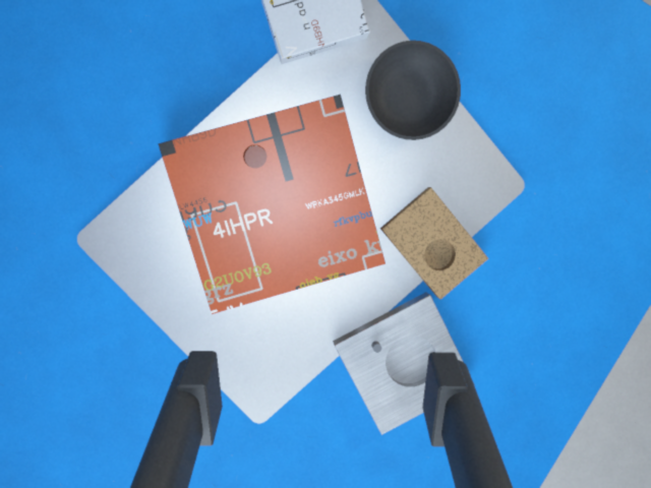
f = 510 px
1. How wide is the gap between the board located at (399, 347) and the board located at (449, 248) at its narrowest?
0.005 m
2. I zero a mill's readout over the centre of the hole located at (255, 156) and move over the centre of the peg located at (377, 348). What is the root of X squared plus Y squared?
0.200 m
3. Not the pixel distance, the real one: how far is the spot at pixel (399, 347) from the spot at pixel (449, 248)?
0.103 m
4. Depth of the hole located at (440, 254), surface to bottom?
0.010 m
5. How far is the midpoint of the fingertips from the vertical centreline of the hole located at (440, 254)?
0.130 m
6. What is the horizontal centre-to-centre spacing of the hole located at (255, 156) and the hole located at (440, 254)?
0.186 m
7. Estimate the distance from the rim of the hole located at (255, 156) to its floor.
0.015 m
